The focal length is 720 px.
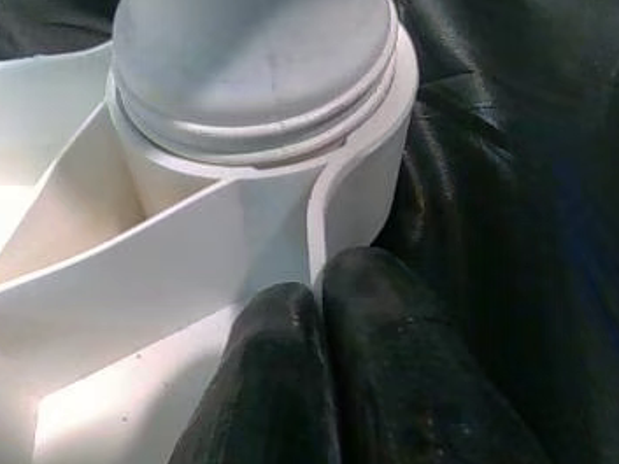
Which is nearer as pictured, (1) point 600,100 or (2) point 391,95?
(2) point 391,95

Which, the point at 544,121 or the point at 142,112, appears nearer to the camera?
the point at 142,112

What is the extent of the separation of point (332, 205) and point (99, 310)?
5.1cm

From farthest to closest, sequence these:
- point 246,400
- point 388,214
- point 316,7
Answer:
1. point 388,214
2. point 316,7
3. point 246,400

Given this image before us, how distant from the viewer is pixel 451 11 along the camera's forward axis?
0.613 feet

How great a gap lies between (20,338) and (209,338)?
3.7cm

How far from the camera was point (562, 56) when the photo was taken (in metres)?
0.178

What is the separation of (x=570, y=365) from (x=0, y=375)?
0.106 metres

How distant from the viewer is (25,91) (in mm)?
161

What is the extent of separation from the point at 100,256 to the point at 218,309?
30 mm

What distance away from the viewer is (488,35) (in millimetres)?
182

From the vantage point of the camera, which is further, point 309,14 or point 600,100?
point 600,100

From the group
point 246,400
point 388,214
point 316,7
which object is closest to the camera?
point 246,400

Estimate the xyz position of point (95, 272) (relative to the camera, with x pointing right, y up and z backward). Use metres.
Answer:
(-0.038, -0.007, -0.124)

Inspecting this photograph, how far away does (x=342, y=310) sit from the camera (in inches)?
3.11

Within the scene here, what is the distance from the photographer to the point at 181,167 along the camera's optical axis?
0.391 feet

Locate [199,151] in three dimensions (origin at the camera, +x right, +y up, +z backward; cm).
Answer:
(-1.8, 1.3, -11.6)

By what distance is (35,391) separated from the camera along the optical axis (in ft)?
0.465

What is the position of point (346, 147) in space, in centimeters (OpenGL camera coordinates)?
(0.6, 1.4, -11.6)

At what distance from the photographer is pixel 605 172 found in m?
0.158

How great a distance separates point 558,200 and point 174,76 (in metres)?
0.088

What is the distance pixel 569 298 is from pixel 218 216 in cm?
6.9

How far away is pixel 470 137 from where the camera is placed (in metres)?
0.163
